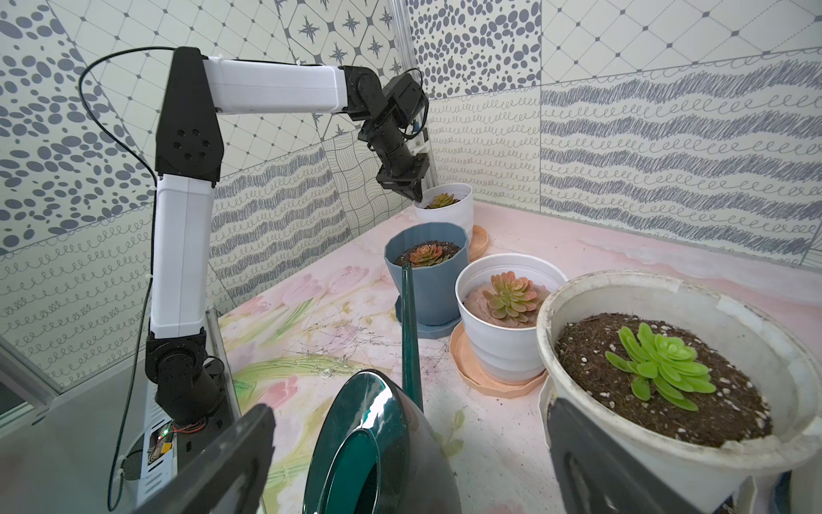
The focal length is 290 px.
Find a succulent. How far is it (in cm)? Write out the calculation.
Pixel: (663, 359)
Endpoints: (639, 398), (682, 340)
Size in pixels = √((682 − 639)² + (398 − 340)²) = 72 px
Physical size ≈ 5.8 cm
Distance from the camera = focal length × physical size / size in pixels = 290 × 5.8 / 72 = 23.4 cm
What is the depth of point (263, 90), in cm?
36.6
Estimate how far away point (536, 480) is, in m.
0.29
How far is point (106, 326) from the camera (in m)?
0.59
